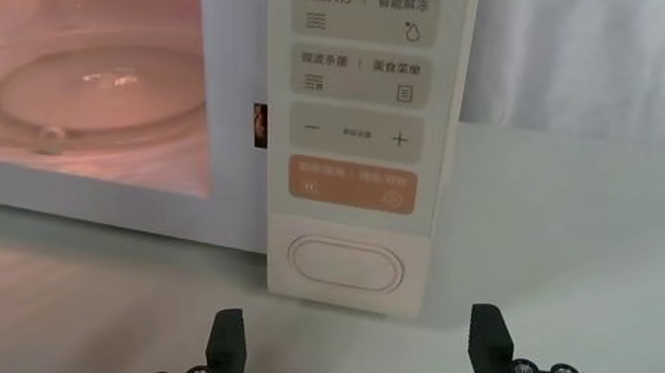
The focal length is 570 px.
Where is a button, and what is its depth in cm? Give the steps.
Pixel: (339, 262)
Edges: (288, 254), (402, 273)
Span in pixels = √((402 − 288)² + (273 − 254)²) = 116 px
Physical span ≈ 5.7 cm
Depth = focal length × physical span ÷ span in pixels = 570 × 5.7 ÷ 116 = 28.0 cm
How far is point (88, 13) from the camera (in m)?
0.573
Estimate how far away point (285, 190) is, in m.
0.269
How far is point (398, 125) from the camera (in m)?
0.242
